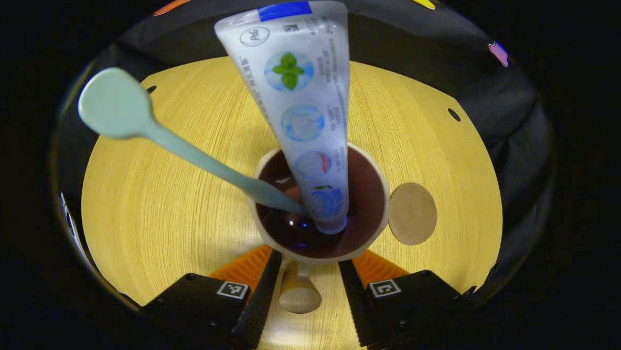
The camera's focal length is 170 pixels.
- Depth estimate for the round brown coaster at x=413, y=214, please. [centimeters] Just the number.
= 21.6
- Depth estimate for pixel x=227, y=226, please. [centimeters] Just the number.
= 18.0
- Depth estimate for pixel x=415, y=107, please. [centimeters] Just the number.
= 32.2
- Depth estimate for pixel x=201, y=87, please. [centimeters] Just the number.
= 26.9
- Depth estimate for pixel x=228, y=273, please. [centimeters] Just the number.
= 8.2
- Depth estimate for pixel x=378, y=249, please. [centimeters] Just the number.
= 19.1
